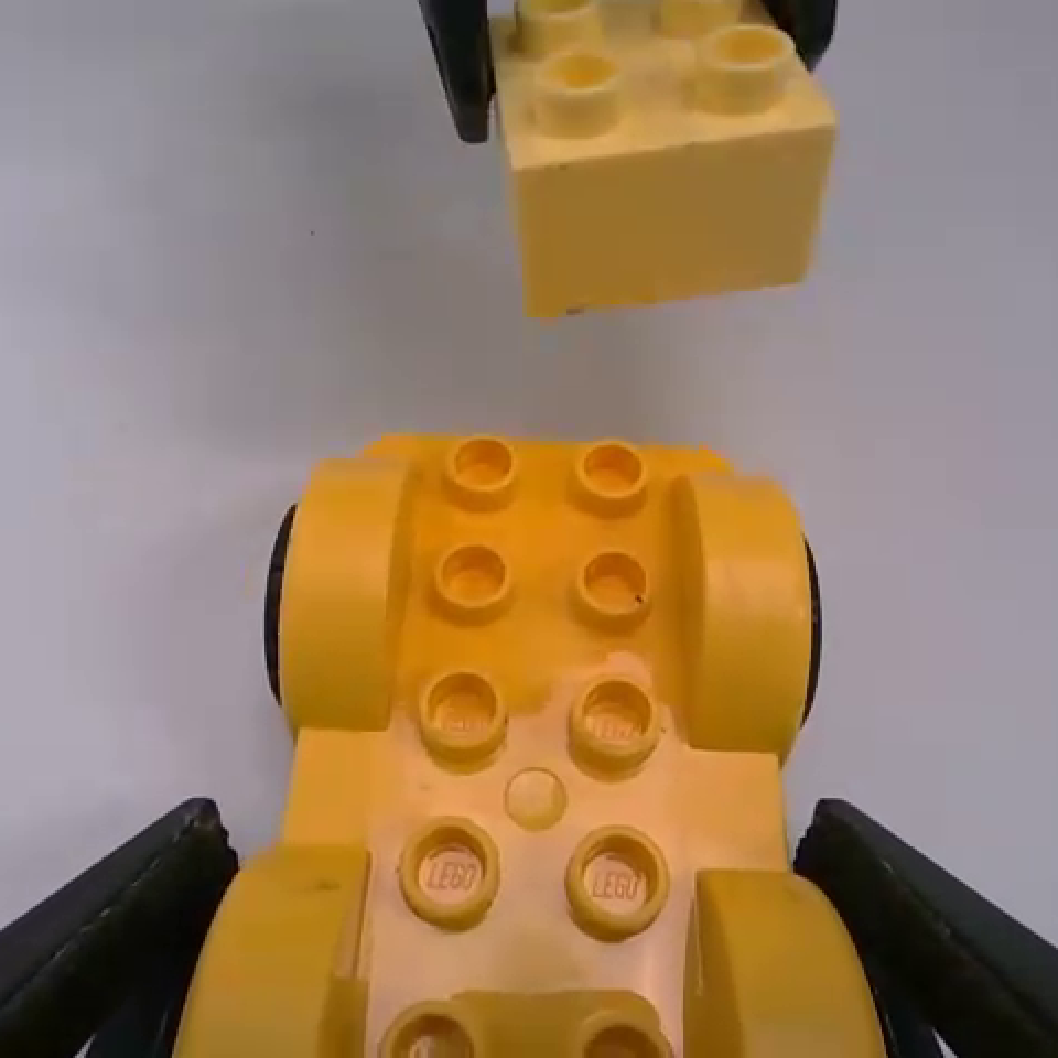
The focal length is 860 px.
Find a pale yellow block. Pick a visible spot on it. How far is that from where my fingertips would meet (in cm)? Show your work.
Where the fingertips would meet: at (510, 849), depth ≈ 9.5 cm
Pale yellow block: at (671, 223), depth ≈ 8.7 cm
Ahead = object depth - fingertip depth = 8.7 - 9.5 = -0.8 cm
Right of the fingertips ≈ 1.6 cm
Down from the fingertips ≈ -6.6 cm
Distance = √(ahead² + right² + down²) = √((-0.8)² + 1.6² + (-6.6)²) = 6.8 cm
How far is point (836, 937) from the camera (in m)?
0.072
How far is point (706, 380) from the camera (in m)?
0.148
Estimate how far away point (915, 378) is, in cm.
14.9
